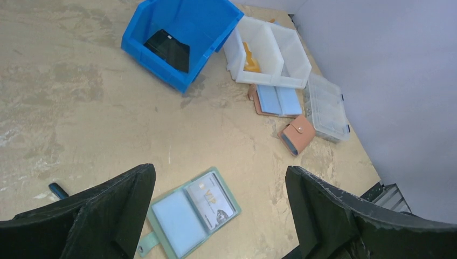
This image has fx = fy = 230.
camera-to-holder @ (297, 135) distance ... 60 cm
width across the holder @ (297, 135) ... 7 cm
